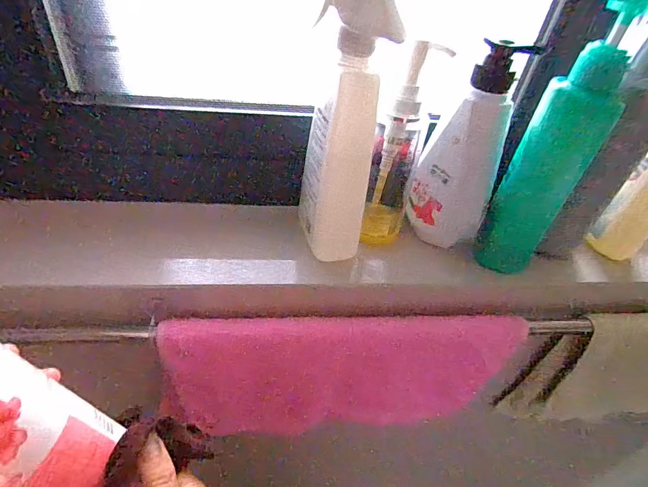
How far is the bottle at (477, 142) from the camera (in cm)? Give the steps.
Opposite edges: (504, 40), (429, 243)
Physical size ≈ 20.8 cm
Size in the image = sqrt((504 - 429)^2 + (243 - 40)^2) = 216 px
Focal length ≈ 400 px
Depth = focal length * physical size / size in the image = 400 * 20.8 / 216 = 38.5 cm
